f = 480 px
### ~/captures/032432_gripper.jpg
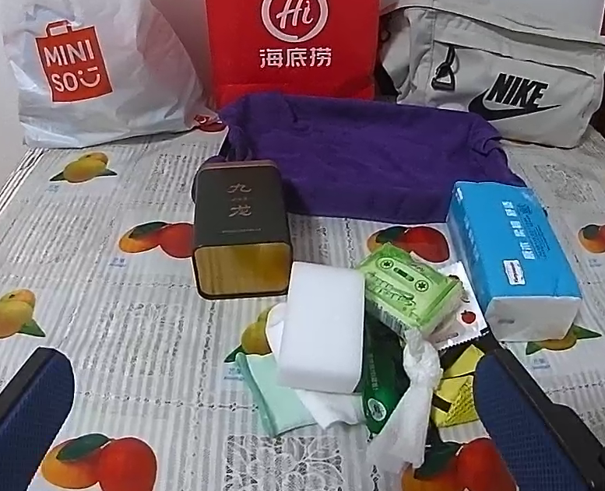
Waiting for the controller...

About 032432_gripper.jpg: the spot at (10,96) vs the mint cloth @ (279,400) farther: the spot at (10,96)
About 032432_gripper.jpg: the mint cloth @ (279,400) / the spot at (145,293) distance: 161 millimetres
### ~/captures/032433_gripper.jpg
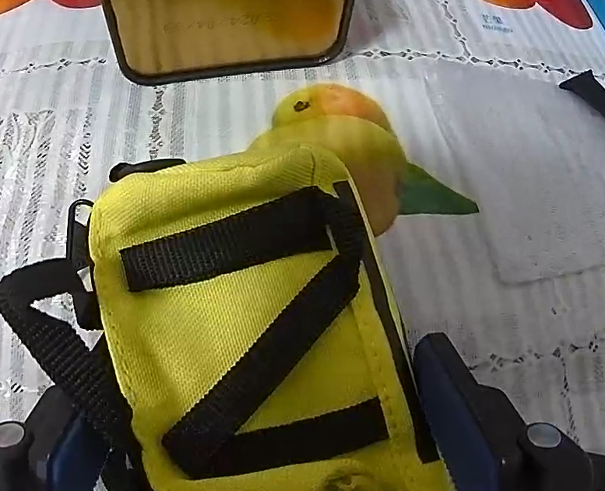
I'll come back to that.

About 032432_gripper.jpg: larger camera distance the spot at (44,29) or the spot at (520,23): the spot at (520,23)
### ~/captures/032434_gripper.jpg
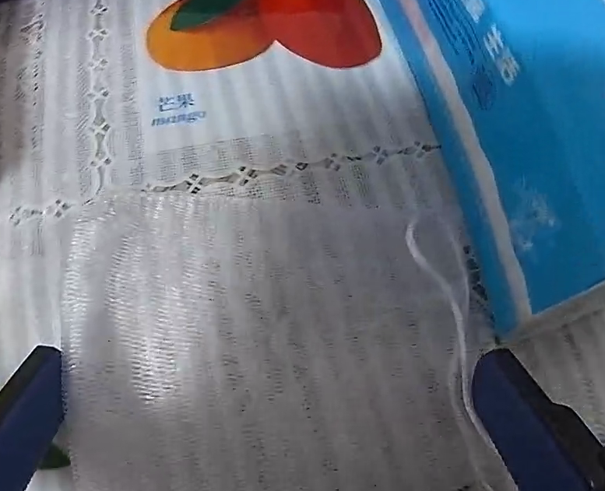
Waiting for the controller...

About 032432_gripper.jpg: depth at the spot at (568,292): 348 millimetres
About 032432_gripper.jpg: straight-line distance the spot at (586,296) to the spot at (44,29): 659 millimetres
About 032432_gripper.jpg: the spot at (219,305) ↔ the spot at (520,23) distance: 554 millimetres
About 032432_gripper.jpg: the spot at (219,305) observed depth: 405 millimetres
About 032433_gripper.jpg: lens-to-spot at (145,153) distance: 147 millimetres
